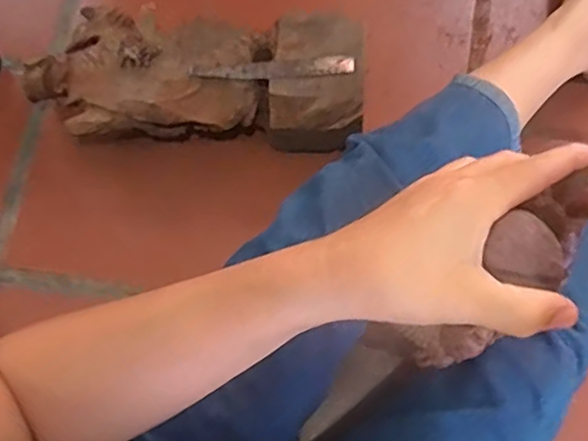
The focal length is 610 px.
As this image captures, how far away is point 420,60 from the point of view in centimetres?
76.3

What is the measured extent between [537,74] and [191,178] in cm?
41.5

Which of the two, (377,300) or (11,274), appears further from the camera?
(11,274)

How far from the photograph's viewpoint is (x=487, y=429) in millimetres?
458

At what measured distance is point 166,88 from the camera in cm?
67.2

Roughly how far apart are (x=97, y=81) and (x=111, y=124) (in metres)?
0.048

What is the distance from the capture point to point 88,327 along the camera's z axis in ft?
1.077

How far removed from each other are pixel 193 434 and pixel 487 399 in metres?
0.228

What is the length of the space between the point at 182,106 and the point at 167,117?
22 millimetres

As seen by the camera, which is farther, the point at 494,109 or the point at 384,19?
the point at 384,19

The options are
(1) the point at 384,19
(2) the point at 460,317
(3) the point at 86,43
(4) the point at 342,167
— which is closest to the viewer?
(2) the point at 460,317

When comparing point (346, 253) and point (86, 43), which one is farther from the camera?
point (86, 43)

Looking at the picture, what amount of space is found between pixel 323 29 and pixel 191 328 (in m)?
0.455

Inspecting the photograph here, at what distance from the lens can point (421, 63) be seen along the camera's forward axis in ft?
2.495

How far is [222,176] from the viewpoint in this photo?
29.50 inches

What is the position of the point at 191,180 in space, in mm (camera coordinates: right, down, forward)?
(-121, -47, 753)

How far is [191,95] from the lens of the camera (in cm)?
67.1

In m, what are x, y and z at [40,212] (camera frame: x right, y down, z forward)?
(-0.290, -0.008, 0.735)

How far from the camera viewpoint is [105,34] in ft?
2.293

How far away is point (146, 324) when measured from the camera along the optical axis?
1.042 ft

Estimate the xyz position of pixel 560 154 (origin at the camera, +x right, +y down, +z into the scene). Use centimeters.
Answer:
(13.3, -3.3, 29.2)

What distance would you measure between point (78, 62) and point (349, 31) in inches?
11.70

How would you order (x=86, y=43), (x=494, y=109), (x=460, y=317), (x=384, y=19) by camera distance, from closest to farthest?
1. (x=460, y=317)
2. (x=494, y=109)
3. (x=86, y=43)
4. (x=384, y=19)
